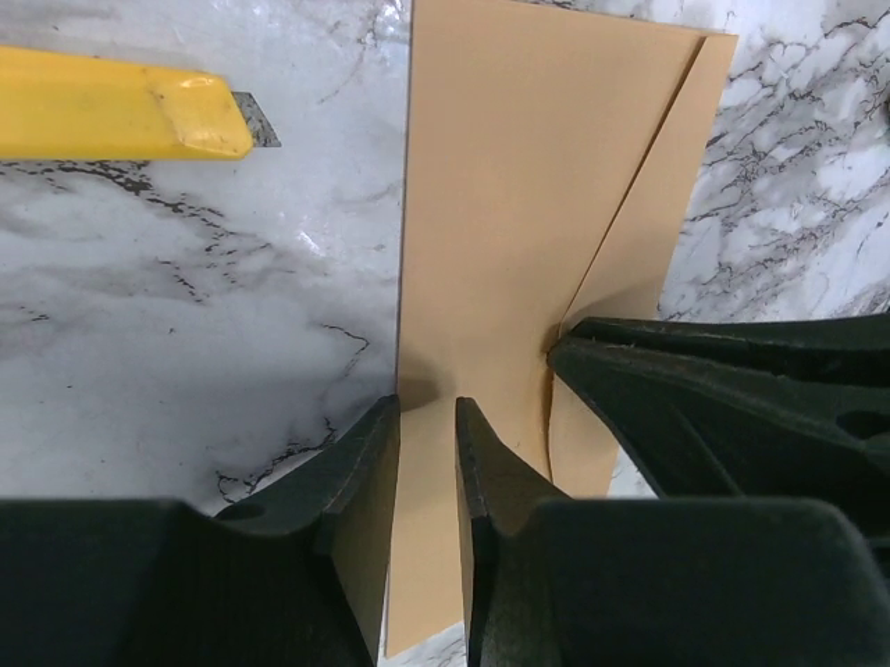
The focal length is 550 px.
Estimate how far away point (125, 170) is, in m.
0.093
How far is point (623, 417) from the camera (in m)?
0.162
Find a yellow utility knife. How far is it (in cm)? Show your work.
Pixel: (70, 107)
Edge pixels: (139, 64), (139, 159)
Apparent size = 159 - 64 = 95 px
Real size ~ 1.4 cm
Depth = focal length * real size / apparent size = 550 * 1.4 / 95 = 8.1 cm
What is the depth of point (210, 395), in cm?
12.1
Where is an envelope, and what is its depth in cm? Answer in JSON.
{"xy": [561, 124], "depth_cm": 14.1}
